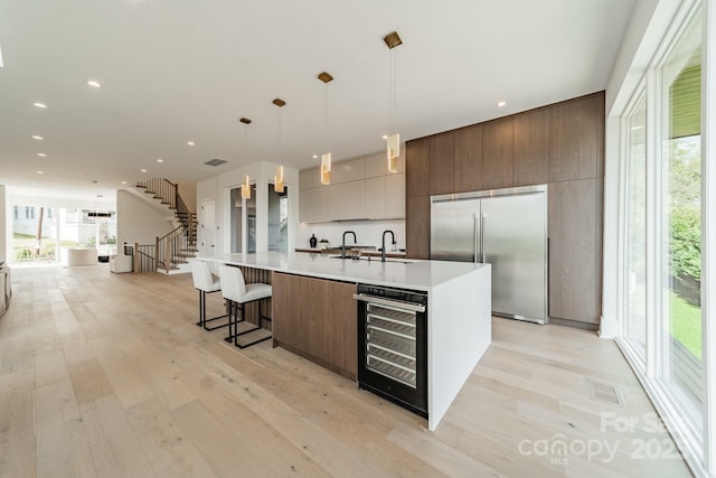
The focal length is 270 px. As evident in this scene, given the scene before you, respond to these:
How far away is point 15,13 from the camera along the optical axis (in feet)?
6.18

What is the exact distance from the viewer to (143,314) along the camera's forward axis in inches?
153

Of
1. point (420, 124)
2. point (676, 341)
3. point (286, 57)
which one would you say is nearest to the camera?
point (676, 341)

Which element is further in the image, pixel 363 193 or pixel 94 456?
pixel 363 193

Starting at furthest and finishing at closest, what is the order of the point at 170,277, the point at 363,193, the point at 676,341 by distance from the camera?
1. the point at 170,277
2. the point at 363,193
3. the point at 676,341

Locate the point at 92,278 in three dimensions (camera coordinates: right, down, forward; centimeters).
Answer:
(-703, 104, 716)

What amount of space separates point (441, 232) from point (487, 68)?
2.15 metres

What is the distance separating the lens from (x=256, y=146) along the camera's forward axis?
4820 millimetres

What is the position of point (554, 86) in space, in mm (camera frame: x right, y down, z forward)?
(2115, -1639, 2916)

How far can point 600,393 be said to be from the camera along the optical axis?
1.93 m

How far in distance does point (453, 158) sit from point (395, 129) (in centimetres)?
97

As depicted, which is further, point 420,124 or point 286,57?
point 420,124

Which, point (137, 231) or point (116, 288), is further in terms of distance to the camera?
point (137, 231)

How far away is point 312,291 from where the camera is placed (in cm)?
225

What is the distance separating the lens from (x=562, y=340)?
2.86 m

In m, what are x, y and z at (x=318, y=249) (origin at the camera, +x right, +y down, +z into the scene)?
(-0.93, 0.24, 6.33)

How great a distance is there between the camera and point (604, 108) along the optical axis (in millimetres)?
2979

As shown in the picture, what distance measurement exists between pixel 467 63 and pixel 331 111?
1.66m

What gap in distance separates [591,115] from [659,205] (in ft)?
5.26

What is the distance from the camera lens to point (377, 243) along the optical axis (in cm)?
550

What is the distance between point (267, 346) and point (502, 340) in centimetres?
246

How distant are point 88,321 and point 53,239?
11941mm

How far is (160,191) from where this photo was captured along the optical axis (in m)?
9.21
